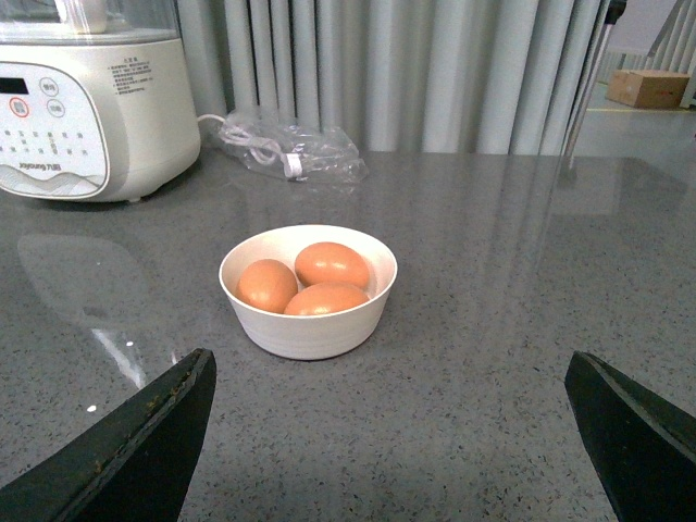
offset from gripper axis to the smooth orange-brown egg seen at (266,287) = 0.062 meters left; 0.083 meters down
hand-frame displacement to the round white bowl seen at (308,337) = 0.032 meters left; 0.095 meters down; 0.125 meters forward
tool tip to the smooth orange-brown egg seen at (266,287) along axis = 0.161 meters
